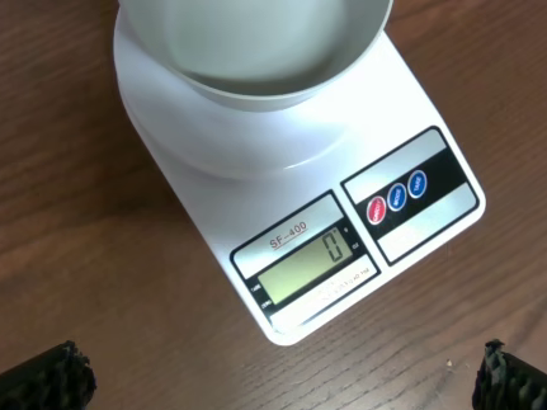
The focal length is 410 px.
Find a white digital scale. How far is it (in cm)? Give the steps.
Pixel: (326, 185)
Edge pixels: (177, 197), (400, 57)
Span in pixels = sqrt((400 - 177)^2 + (197 - 57)^2) = 263 px
Real span ≈ 15.1 cm
Distance = focal length * real span / span in pixels = 410 * 15.1 / 263 = 23.5 cm
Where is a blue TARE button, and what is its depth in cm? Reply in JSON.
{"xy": [397, 194], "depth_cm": 23.5}
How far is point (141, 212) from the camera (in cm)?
24.1
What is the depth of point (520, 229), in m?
0.26
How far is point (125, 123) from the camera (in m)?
0.24
